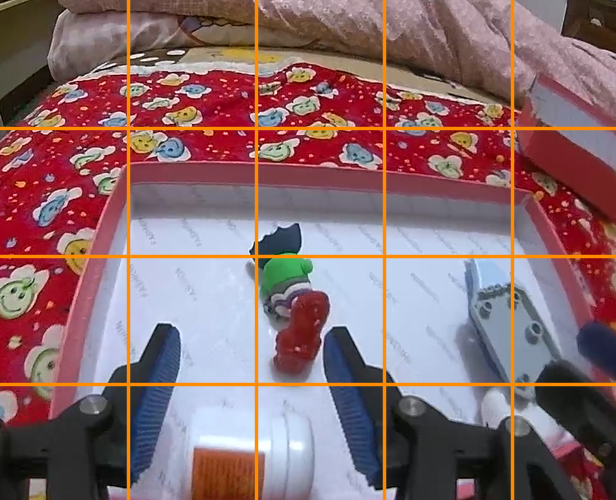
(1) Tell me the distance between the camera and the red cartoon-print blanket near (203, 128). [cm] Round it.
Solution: 30
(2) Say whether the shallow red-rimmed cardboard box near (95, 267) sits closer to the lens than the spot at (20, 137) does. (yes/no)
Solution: yes
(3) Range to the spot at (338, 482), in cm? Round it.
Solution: 14
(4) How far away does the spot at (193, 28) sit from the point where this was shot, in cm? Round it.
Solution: 53
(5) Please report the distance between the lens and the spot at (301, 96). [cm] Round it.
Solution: 38
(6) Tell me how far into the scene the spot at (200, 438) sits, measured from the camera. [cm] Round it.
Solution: 11
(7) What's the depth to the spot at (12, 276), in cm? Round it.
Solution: 16
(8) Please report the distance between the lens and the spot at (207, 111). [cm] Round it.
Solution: 33
